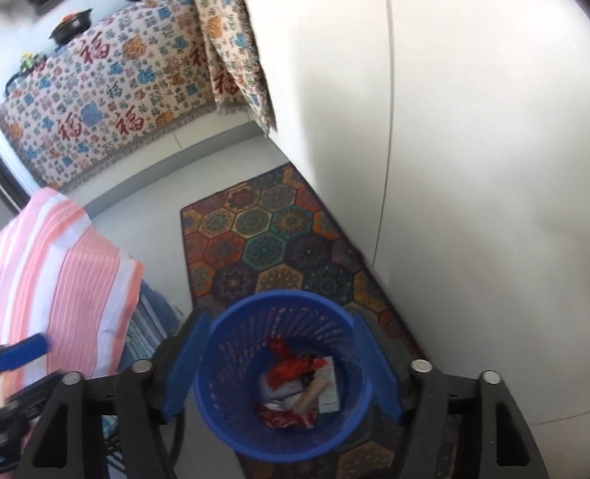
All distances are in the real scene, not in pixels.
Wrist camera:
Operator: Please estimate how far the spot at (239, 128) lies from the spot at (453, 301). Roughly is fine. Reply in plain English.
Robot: Somewhere around 109 cm.
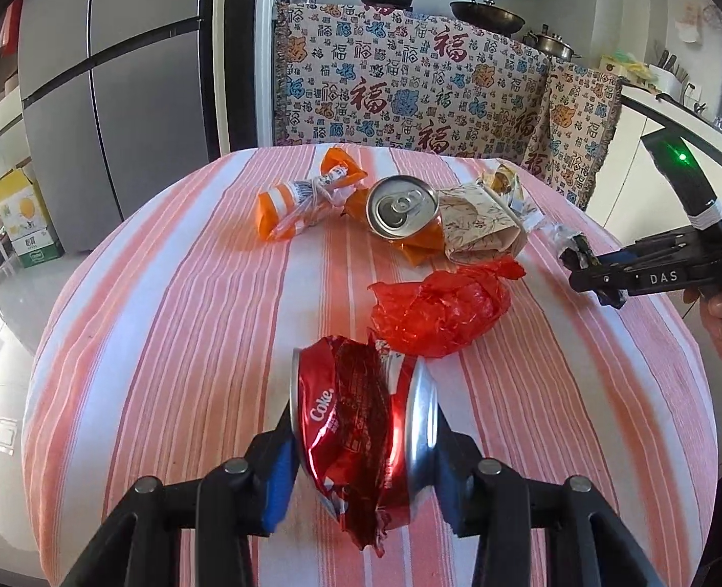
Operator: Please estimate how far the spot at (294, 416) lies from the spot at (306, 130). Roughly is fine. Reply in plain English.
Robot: Somewhere around 105 cm.
